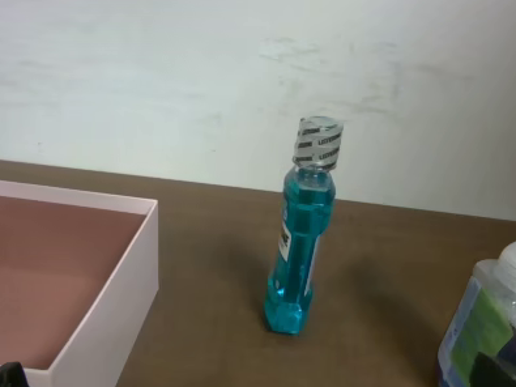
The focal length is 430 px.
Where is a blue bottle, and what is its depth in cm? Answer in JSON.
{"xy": [307, 185], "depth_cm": 29.9}
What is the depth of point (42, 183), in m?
0.588
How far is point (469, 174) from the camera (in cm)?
58.8
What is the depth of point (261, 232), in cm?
51.7
